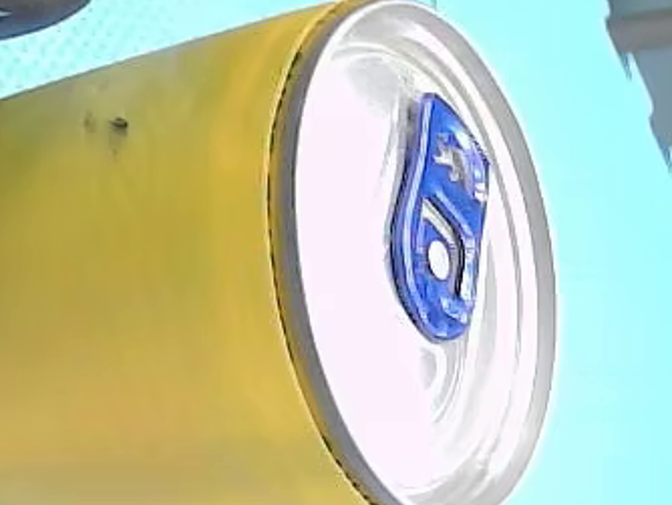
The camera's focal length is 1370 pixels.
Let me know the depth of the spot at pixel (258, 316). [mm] The depth is 125 millimetres.
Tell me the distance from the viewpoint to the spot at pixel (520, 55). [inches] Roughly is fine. About 20 inches from the camera.
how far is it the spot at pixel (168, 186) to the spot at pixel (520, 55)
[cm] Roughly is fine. I'd say 40 centimetres.
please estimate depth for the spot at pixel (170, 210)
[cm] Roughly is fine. Roughly 13 centimetres.
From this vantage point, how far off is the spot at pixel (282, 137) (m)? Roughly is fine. The spot at pixel (282, 137) sits about 0.12 metres away.
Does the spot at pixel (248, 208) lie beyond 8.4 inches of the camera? No.
